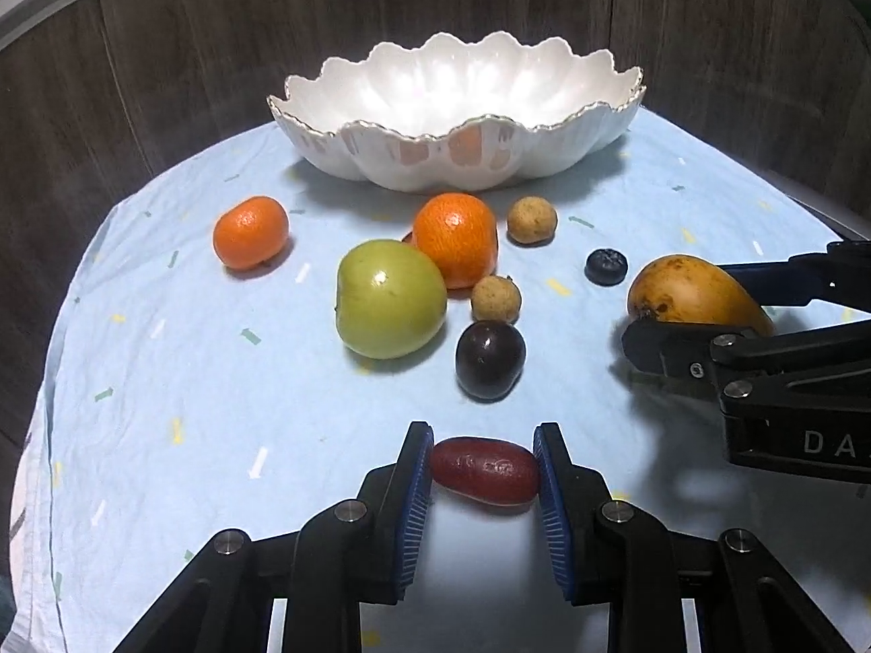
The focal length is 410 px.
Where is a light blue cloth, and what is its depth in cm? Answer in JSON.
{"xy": [183, 368], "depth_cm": 16.8}
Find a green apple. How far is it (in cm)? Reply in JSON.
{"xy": [392, 292], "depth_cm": 14.7}
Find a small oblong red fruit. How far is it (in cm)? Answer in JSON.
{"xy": [489, 471], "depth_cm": 10.8}
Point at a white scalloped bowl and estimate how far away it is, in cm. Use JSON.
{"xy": [448, 112], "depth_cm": 35.0}
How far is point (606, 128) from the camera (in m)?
0.22
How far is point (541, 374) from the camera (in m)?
0.17
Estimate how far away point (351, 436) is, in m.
0.15
